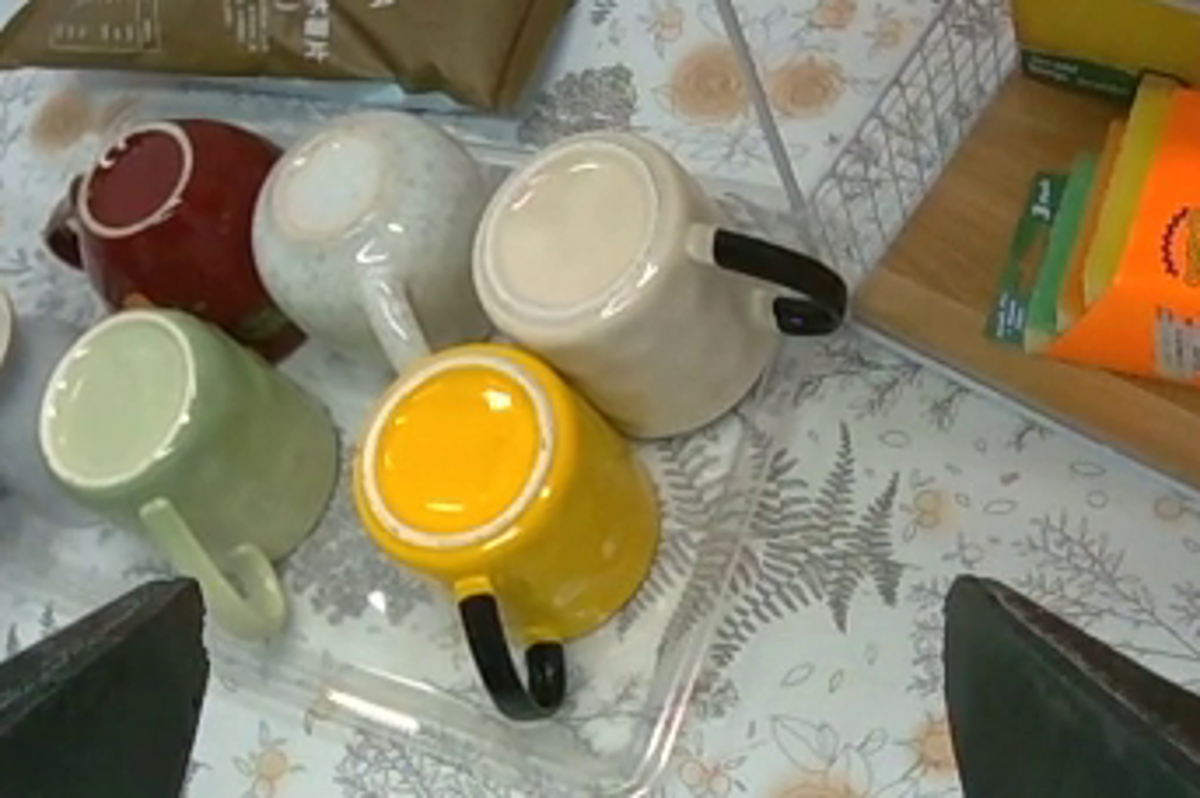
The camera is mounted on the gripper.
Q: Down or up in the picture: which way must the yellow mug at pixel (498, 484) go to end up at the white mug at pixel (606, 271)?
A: Up
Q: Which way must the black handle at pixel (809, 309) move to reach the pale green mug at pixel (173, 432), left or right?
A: Left
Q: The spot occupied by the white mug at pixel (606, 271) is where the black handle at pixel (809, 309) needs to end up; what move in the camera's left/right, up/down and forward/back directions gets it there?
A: Left by 7.2 cm, up by 1.0 cm, back by 2.9 cm
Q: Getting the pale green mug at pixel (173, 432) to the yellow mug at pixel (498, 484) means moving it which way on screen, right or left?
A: Right
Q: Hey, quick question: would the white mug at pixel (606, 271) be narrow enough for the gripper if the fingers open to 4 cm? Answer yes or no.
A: No
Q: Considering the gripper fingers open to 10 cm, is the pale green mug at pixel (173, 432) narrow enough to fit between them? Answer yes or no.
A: Yes
